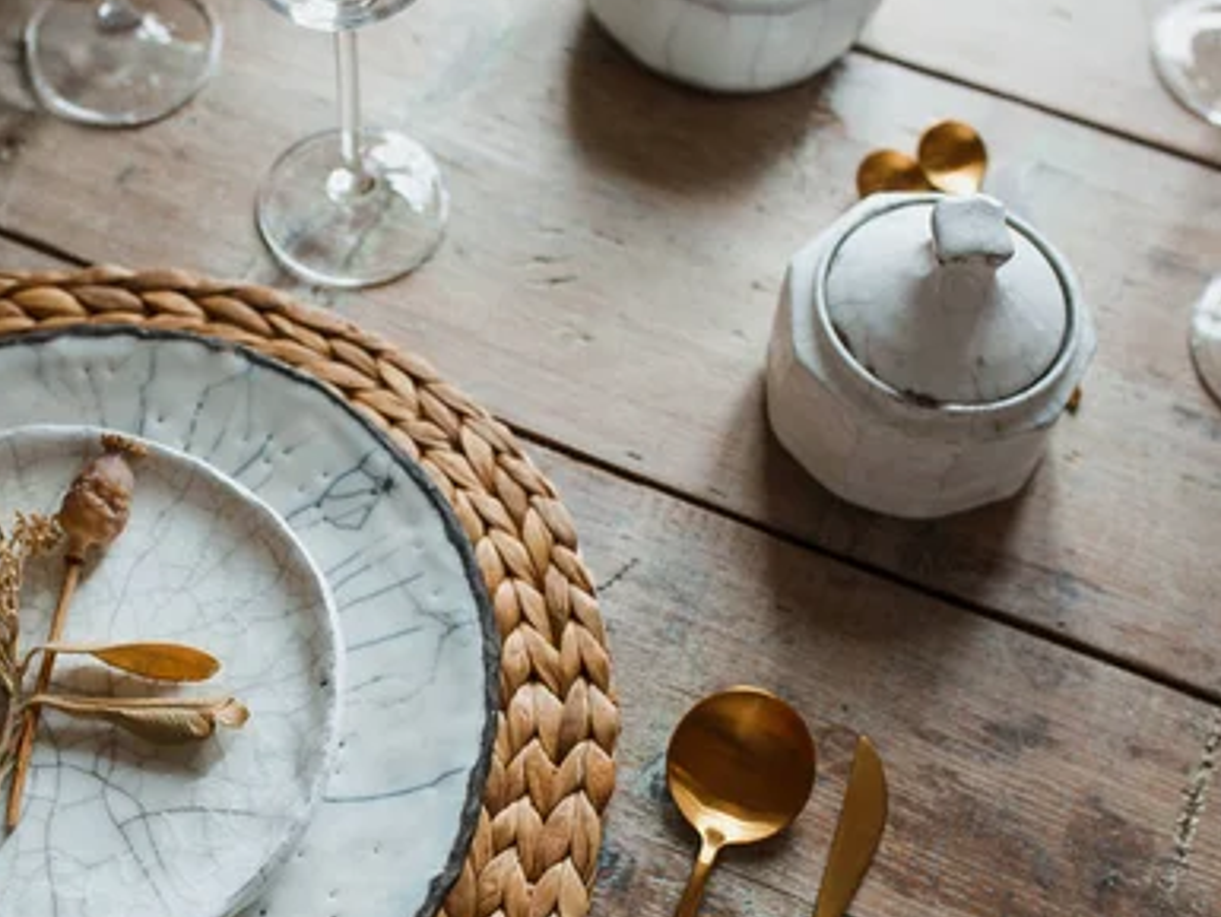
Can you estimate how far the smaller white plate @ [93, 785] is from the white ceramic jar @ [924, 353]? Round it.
Estimated: 30 centimeters.
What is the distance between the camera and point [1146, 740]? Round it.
Around 96 centimeters.
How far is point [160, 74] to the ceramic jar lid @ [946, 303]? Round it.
roughly 35 centimeters
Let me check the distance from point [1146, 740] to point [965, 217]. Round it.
Approximately 19 centimeters.
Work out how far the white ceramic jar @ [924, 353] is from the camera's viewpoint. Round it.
About 94 centimeters from the camera.
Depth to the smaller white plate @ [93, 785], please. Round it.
89 centimeters or so.
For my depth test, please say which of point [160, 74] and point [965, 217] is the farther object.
It's point [160, 74].
